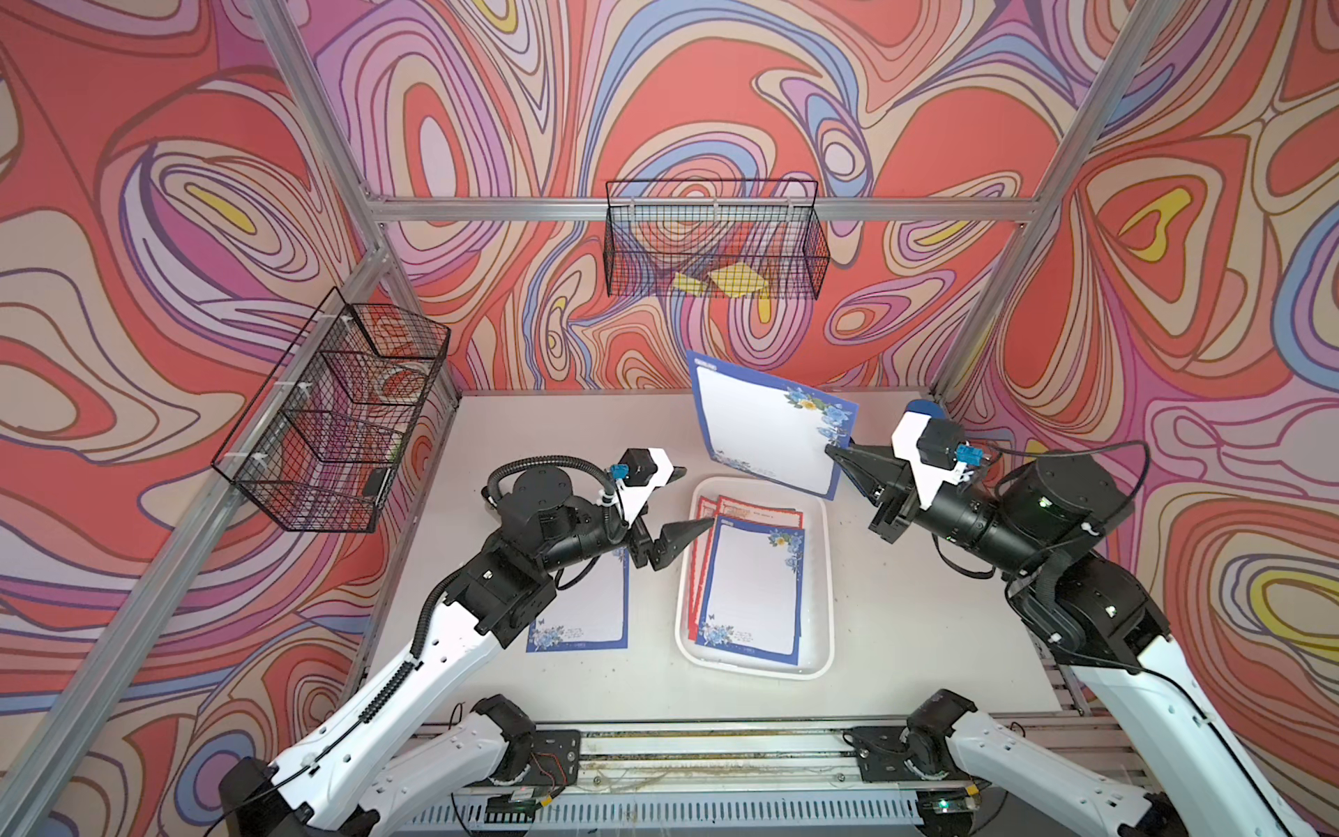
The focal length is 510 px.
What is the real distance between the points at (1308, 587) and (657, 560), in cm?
68.7
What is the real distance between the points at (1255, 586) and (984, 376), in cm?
60.4
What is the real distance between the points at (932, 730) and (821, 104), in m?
0.925
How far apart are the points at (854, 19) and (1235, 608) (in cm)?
91.6
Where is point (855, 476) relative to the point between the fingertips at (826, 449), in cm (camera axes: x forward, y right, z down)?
-0.6, 2.8, 2.7
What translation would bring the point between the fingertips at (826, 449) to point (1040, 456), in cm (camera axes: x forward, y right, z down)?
-12.9, 13.1, 0.3
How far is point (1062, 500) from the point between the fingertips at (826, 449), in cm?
20.4
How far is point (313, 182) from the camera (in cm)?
79.7
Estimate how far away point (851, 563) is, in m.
0.955
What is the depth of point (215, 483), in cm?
60.4
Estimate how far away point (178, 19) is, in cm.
57.7
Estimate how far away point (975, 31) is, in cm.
74.6
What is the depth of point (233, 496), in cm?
61.4
